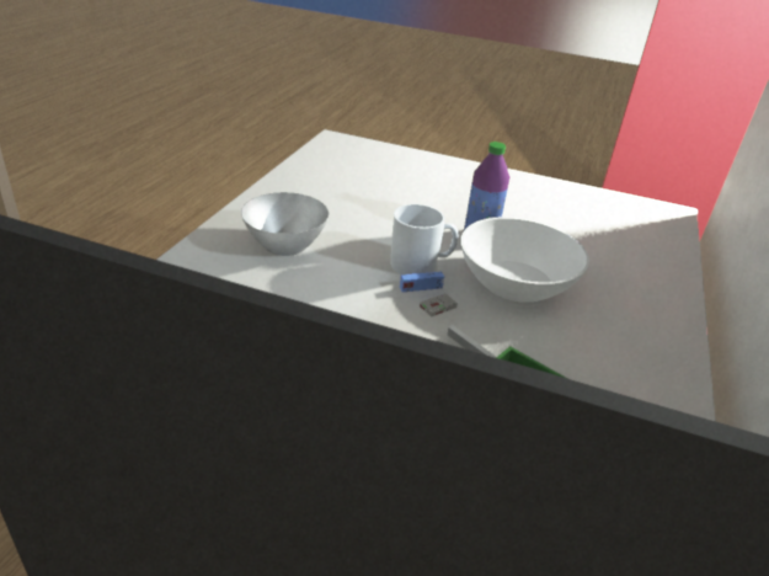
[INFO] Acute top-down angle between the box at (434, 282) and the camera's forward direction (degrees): 71
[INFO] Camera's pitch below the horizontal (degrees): 34
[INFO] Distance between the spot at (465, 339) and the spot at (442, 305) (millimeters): 95
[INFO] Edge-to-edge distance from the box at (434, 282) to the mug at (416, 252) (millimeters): 22
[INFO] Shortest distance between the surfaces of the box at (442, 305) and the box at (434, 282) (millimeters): 27
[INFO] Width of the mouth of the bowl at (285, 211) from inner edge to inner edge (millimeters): 156
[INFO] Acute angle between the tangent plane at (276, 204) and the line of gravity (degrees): 25
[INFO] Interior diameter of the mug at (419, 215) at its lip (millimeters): 83
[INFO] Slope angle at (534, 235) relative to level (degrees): 62
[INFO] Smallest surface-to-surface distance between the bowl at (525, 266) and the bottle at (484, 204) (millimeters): 14
